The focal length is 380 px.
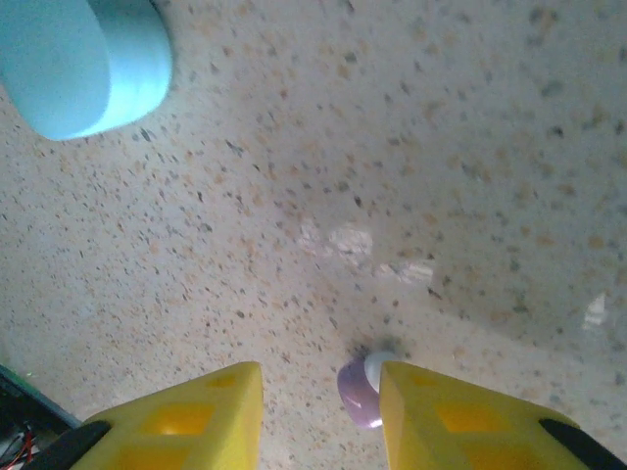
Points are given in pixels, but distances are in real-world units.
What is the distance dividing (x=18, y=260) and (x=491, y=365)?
278mm

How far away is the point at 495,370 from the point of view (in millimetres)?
103

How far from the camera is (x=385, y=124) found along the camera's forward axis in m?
0.091

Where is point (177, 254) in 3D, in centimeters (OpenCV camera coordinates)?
(-5.5, 0.6, 15.4)

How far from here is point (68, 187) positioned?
0.176m

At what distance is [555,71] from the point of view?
2.79 inches

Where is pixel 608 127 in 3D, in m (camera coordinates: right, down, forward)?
(0.054, -0.021, 0.070)

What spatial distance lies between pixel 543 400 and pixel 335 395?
0.068m

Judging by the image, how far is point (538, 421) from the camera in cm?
6.2

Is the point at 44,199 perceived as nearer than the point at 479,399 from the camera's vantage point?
No

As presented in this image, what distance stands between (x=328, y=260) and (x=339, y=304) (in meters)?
0.015

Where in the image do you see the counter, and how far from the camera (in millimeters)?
(411, 127), 88 millimeters

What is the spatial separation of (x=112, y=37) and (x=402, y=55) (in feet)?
0.231

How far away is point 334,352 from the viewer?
0.433 ft

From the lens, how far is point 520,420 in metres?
0.062

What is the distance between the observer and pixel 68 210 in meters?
0.184

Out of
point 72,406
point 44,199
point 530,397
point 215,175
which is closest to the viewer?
point 530,397

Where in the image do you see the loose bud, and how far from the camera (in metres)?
(359, 397), 0.115 metres

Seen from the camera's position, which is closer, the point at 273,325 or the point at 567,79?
the point at 567,79
